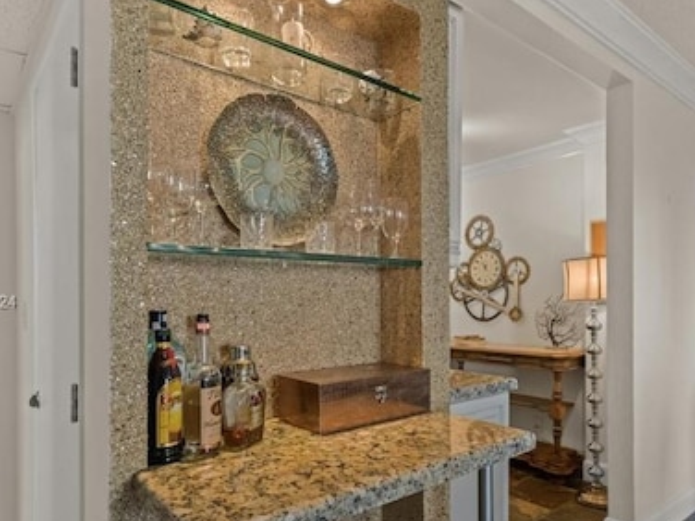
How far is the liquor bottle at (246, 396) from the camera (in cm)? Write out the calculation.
Edge pixels: (243, 345), (243, 448)
Physical span ≈ 19.6 cm
Span in pixels = 448 − 345 = 103 px
Focal length ≈ 500 px
Distance = focal length × physical span / span in pixels = 500 × 19.6 / 103 = 95.1 cm
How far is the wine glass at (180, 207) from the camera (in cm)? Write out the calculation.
Edge pixels: (181, 172), (181, 243)
Physical span ≈ 13.9 cm
Span in pixels = 243 − 172 = 71 px
Distance = focal length × physical span / span in pixels = 500 × 13.9 / 71 = 97.9 cm
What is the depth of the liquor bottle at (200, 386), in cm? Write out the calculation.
Edge pixels: (201, 313), (203, 456)
Physical span ≈ 25.9 cm
Span in pixels = √((203 − 201)² + (456 − 313)²) = 143 px
Distance = focal length × physical span / span in pixels = 500 × 25.9 / 143 = 90.6 cm
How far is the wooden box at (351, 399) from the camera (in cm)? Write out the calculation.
Edge pixels: (273, 407), (430, 389)
Physical span ≈ 34.2 cm
Span in pixels = √((430 − 273)² + (407 − 389)²) = 158 px
Distance = focal length × physical span / span in pixels = 500 × 34.2 / 158 = 108.2 cm
